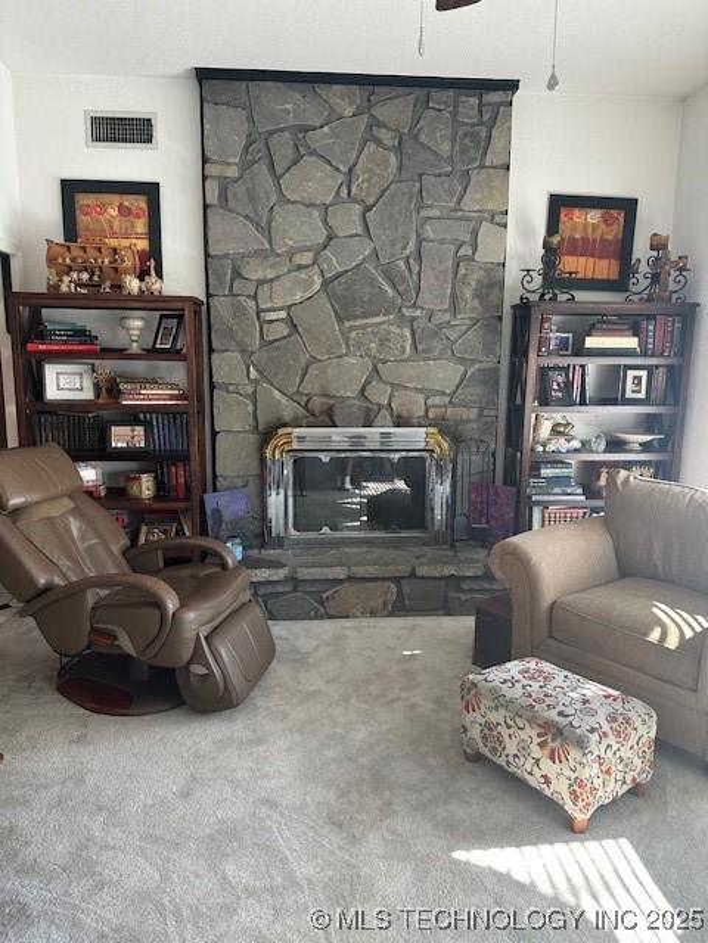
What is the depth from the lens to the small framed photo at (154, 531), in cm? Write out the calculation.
Edges: (138, 534), (177, 526)
Physical size parallel to the image plane: about 23.3 cm
Size in the image = sqrt((177 - 138)^2 + (534 - 526)^2) = 40 px
Focal length: about 670 px
Depth = focal length * physical size / size in the image = 670 * 23.3 / 40 = 390.3 cm
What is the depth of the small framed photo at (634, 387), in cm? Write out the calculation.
Edges: (634, 368), (634, 402)
Physical size parallel to the image plane: about 20.7 cm
Size in the image = 402 - 368 = 34 px
Depth = focal length * physical size / size in the image = 670 * 20.7 / 34 = 407.9 cm
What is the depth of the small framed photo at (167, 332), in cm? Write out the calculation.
Edges: (170, 313), (164, 353)
Physical size parallel to the image plane: about 22.9 cm
Size in the image = sqrt((170 - 164)^2 + (353 - 313)^2) = 40 px
Depth = focal length * physical size / size in the image = 670 * 22.9 / 40 = 383.6 cm
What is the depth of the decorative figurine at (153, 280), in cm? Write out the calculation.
Edges: (153, 259), (151, 295)
Physical size parallel to the image plane: about 19.6 cm
Size in the image = sqrt((153 - 151)^2 + (295 - 259)^2) = 36 px
Depth = focal length * physical size / size in the image = 670 * 19.6 / 36 = 364.8 cm
